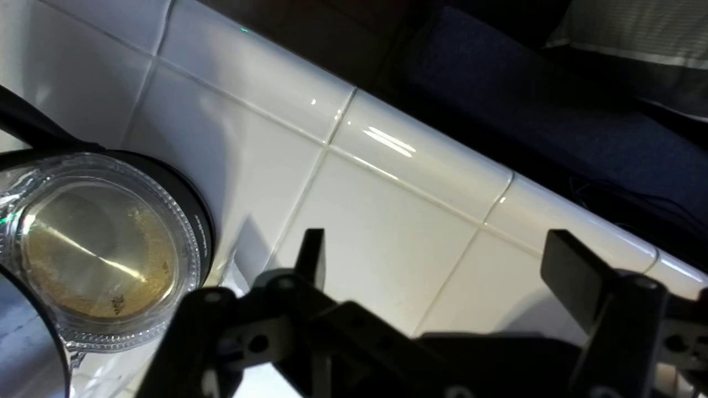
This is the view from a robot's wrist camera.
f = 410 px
Relative to point (376, 320), how far back does point (289, 100) sit?
Answer: Point (289, 100) sits deeper in the scene than point (376, 320), by 241 millimeters.
How far is point (36, 22) from where the picture was taken?
Answer: Point (36, 22) has a depth from the camera of 322 millimeters.
Would you say point (61, 58) lies more than 200 millimeters from where the camera is? Yes or no?
Answer: Yes
Point (689, 283) — depth?
Answer: Relative to the camera, point (689, 283) sits at a depth of 370 millimeters.
How far does point (289, 100) sit from point (474, 225)?
Answer: As the crow flies, point (474, 225) to point (289, 100) is 193 millimeters.
depth from camera for point (474, 225)
Answer: Along the camera's viewing axis, point (474, 225) is 359 millimeters out.
Is point (46, 50) nearer than 500 millimeters to the camera or not? Yes or no?
Answer: Yes
Straight-line distance, point (689, 283) to point (46, 50)?
Answer: The Euclidean distance from point (689, 283) to point (46, 50) measures 588 millimeters.
